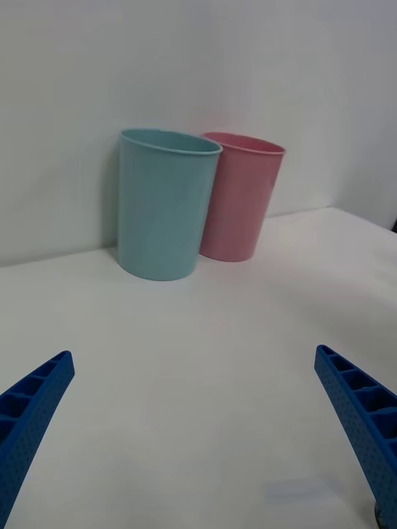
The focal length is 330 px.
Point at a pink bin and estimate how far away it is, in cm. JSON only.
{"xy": [240, 198], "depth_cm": 60.1}
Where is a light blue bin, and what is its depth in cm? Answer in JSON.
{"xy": [167, 207], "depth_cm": 50.1}
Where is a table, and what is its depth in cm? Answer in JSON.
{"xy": [215, 363], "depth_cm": 42.7}
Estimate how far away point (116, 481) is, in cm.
28.7
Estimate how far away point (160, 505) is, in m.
0.276
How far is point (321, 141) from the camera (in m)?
0.906
